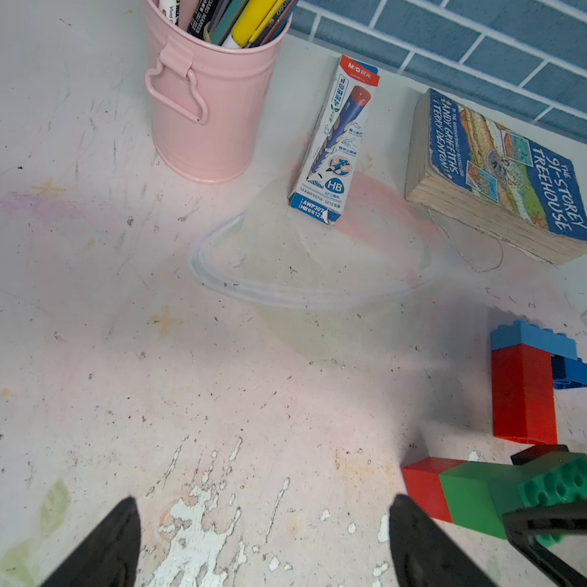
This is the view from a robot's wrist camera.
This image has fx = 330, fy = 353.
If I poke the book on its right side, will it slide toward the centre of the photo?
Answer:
yes
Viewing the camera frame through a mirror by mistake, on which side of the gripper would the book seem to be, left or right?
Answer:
left
